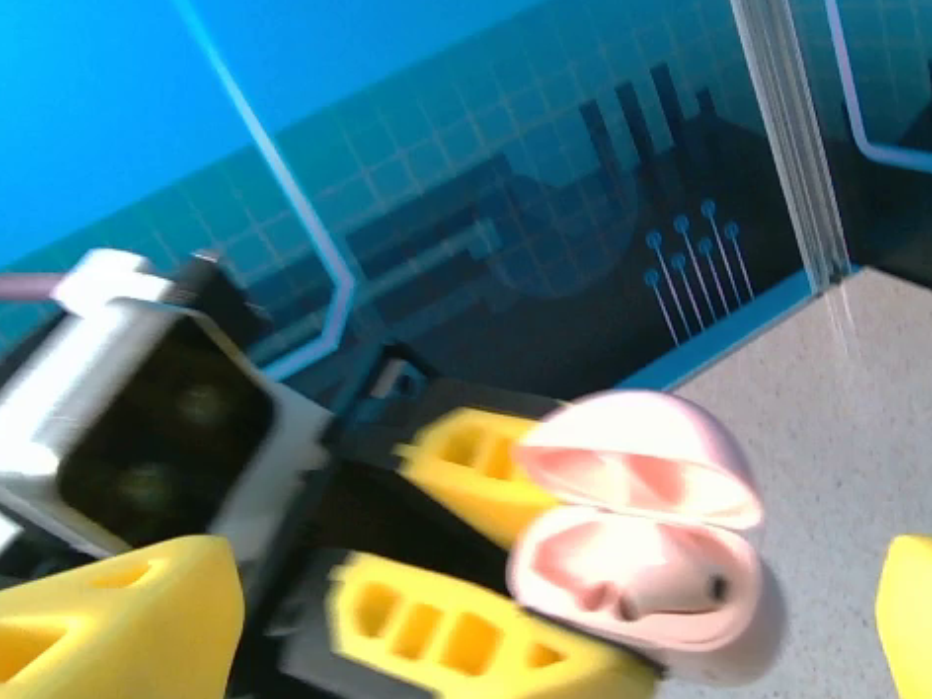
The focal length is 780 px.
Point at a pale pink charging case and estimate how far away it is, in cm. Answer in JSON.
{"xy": [650, 476], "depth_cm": 13.1}
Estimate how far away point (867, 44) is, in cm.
71.8
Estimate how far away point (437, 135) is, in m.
0.726
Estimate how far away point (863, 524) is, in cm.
59.1
